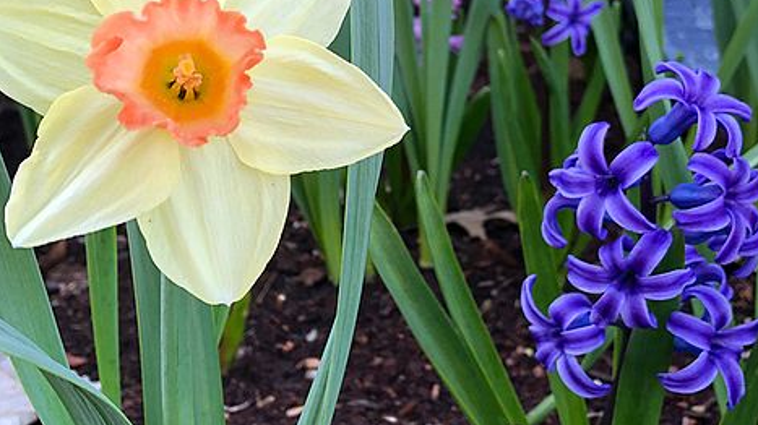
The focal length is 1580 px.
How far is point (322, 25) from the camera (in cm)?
36.4
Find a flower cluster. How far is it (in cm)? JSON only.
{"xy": [648, 244], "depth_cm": 40.1}
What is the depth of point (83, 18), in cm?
35.5
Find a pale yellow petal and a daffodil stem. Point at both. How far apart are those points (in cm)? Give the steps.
Pale yellow petal: at (312, 112), depth: about 35.9 cm
Daffodil stem: at (104, 309), depth: about 44.3 cm
Gap across the image: about 8.0 cm
Depth gap = 44.3 - 35.9 = 8.4 cm
Distance = sqrt(gap across the image^2 + depth gap^2) = sqrt(8.0^2 + 8.4^2) = 11.6 cm
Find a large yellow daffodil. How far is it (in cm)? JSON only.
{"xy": [179, 75], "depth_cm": 35.1}
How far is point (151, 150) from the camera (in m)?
0.355
